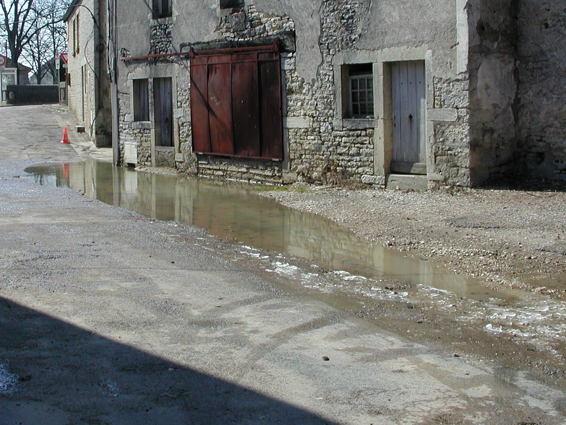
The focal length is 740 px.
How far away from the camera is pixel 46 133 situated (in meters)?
25.8

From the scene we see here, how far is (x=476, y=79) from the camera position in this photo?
11.1m

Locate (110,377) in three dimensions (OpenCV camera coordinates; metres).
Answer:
(-1.03, 0.99, 4.40)

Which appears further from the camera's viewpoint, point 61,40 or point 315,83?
point 61,40

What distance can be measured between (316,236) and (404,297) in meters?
3.03

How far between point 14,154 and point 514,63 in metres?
14.3

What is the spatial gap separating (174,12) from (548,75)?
8.52 metres

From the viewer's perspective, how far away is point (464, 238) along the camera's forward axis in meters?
8.54

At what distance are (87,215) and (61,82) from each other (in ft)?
97.4

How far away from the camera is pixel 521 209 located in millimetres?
9868

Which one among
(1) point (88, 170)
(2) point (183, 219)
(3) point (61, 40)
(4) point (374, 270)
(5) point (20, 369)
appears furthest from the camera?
(3) point (61, 40)

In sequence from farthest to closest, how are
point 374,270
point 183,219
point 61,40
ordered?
point 61,40 → point 183,219 → point 374,270

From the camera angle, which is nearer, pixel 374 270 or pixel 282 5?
pixel 374 270

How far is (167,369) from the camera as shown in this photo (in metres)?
4.59

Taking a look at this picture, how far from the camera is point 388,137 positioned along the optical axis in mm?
12443

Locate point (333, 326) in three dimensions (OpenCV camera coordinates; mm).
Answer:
(373, 853, 5625)

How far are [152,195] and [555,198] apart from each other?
689 centimetres

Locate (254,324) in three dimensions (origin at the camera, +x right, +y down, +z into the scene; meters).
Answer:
(-0.22, 0.84, 5.63)

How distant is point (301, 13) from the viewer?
43.9 feet

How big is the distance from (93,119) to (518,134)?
620 inches

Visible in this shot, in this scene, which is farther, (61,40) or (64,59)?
(61,40)

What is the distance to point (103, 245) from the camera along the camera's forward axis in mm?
8467

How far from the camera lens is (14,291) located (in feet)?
20.6
